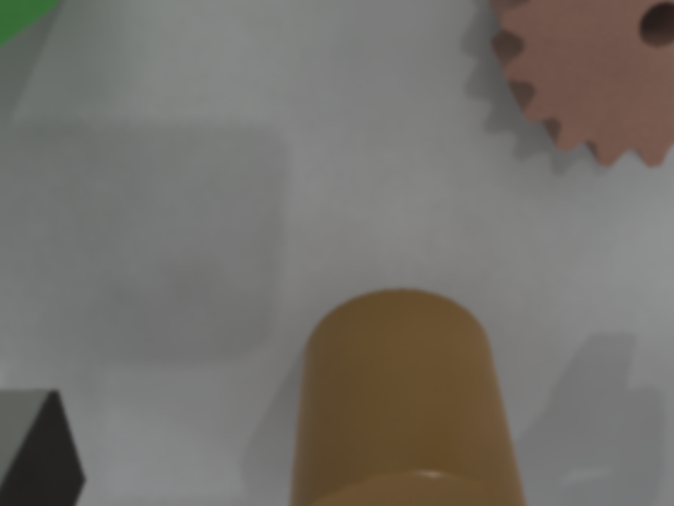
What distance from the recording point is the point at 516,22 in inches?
4.23

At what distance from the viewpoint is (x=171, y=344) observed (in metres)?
0.16

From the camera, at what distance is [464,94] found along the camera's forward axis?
0.13 metres

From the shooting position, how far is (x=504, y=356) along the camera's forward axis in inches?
6.43

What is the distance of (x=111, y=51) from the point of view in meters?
0.13

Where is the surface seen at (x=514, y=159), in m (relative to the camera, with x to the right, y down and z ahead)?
(0.034, -0.018, 0.136)

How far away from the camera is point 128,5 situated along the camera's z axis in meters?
0.12

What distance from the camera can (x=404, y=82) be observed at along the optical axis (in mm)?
128

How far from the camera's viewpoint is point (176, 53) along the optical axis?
0.13 m

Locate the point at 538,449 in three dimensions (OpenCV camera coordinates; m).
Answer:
(0.050, 0.048, 0.180)

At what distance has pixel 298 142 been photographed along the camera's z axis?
0.14m
